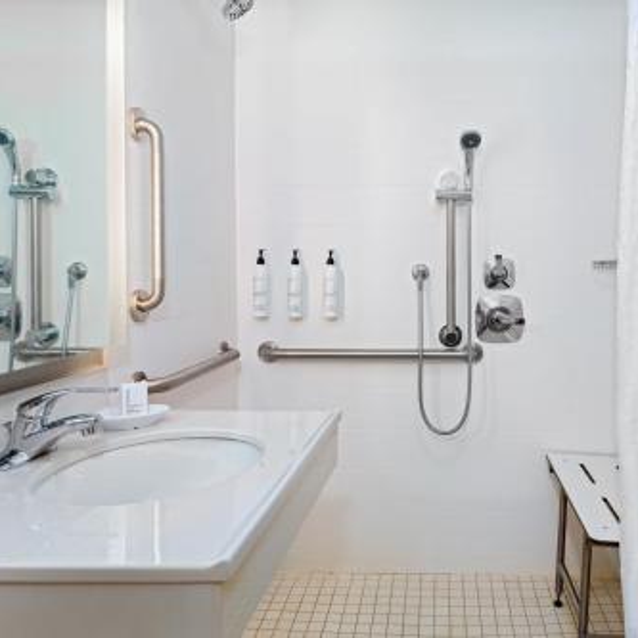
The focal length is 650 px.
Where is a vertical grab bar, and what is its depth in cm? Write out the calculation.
Pixel: (156, 219)
Endpoints: (138, 110), (148, 315)
Apparent size = √((148 - 138)² + (315 - 110)²) = 205 px
Actual size ≈ 49.5 cm
Depth = focal length · actual size / apparent size = 650 · 49.5 / 205 = 157.0 cm
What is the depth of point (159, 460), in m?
1.28
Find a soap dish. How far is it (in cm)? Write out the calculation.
Pixel: (133, 418)
Endpoints: (100, 424), (169, 410)
Apparent size = √((169 - 100)² + (424 - 410)²) = 70 px
Actual size ≈ 14.3 cm
Depth = focal length · actual size / apparent size = 650 · 14.3 / 70 = 132.8 cm
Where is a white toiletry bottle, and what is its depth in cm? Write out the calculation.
Pixel: (261, 288)
Endpoints: (261, 250), (261, 317)
Apparent size = 317 - 250 = 67 px
Actual size ≈ 22.1 cm
Depth = focal length · actual size / apparent size = 650 · 22.1 / 67 = 214.4 cm
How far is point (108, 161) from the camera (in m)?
1.48
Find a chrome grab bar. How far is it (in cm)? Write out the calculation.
Pixel: (363, 353)
Endpoints: (257, 353), (483, 353)
Apparent size = 483 - 257 = 226 px
Actual size ≈ 75.2 cm
Depth = focal length · actual size / apparent size = 650 · 75.2 / 226 = 216.3 cm
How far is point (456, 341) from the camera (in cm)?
209.0
